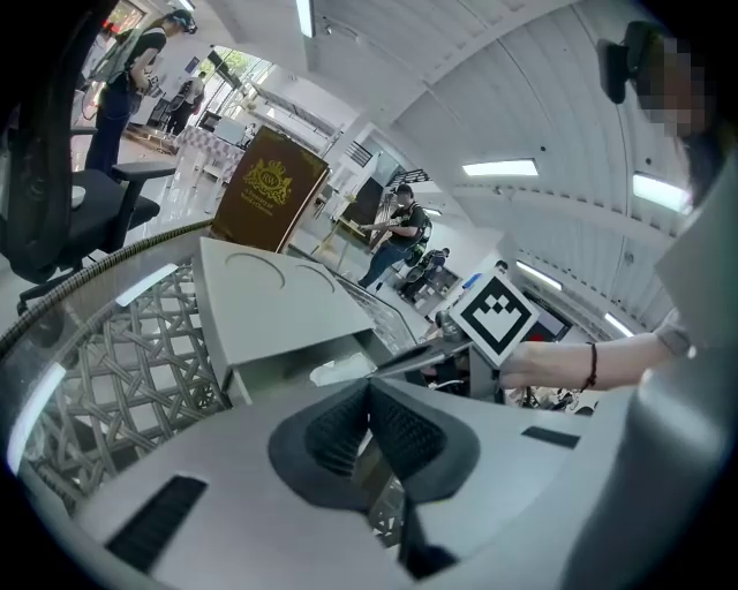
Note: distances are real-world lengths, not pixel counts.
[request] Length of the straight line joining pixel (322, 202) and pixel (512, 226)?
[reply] 4.31 m
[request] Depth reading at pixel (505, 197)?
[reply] 2.14 m
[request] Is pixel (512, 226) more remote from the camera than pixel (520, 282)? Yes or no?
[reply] no
